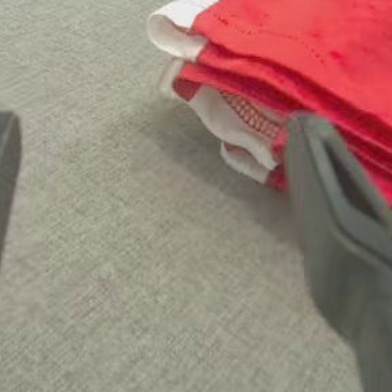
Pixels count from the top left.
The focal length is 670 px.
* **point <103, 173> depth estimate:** 22 centimeters
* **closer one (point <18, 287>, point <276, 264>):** Point <18, 287>
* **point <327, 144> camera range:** 10 centimeters
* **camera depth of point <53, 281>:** 19 centimeters
